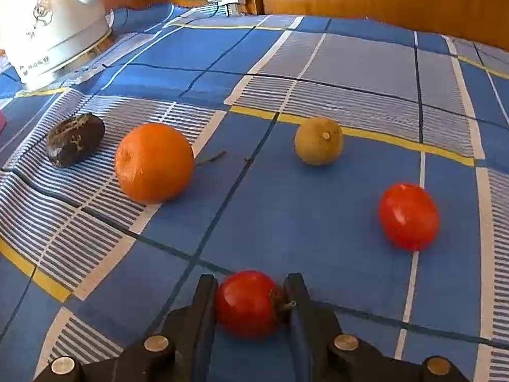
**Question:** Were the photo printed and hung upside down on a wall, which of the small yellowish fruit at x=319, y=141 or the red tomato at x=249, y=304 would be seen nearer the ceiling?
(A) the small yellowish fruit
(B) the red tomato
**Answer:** B

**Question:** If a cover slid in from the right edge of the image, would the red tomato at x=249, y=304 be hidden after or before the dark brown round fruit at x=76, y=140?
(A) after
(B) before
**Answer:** B

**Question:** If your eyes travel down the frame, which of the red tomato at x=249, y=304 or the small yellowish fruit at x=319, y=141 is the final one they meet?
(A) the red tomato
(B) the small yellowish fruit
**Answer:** A

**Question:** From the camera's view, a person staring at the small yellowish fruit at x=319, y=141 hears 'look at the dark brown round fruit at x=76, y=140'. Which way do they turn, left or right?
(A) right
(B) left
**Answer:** B

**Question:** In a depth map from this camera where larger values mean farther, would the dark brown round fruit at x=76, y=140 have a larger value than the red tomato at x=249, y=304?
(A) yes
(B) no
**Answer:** A

